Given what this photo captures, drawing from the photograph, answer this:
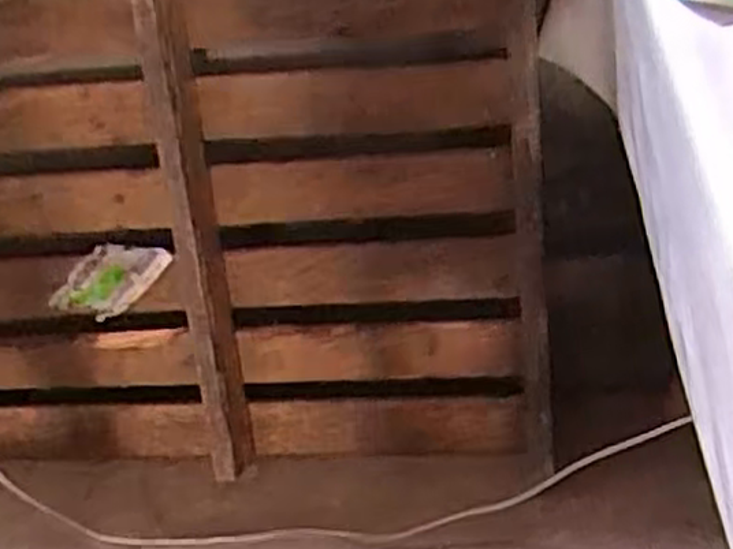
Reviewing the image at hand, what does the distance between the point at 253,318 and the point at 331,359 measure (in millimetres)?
134

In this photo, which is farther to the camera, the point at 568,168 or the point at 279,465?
the point at 279,465

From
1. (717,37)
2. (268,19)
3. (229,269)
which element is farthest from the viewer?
(229,269)

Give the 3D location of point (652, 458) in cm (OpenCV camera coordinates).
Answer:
(39.0, 24.9, 126.7)

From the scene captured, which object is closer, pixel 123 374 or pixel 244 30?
pixel 244 30

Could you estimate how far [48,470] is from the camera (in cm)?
157.1

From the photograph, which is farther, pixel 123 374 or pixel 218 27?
pixel 123 374

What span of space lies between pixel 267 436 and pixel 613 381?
20.92 inches

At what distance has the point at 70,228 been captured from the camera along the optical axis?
1428mm

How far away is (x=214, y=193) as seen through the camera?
1.39m

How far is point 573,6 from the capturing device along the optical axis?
121.6 cm

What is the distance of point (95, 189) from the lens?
1.40m

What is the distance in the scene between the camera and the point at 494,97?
1.24 metres

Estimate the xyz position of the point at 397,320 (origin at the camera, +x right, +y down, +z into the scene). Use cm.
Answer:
(4.8, 6.8, 140.9)

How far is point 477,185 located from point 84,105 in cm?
56.1

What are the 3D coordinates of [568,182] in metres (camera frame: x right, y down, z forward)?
(0.293, -0.133, 1.359)

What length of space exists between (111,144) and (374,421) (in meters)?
0.56

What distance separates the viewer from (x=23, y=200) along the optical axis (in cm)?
142.4

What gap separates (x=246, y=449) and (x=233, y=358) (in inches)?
6.15

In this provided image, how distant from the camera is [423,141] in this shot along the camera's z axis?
129.1 cm

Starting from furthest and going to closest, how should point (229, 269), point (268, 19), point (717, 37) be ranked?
1. point (229, 269)
2. point (268, 19)
3. point (717, 37)

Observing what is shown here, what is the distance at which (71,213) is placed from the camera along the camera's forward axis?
4.648 feet

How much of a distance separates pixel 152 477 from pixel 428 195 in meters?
0.63
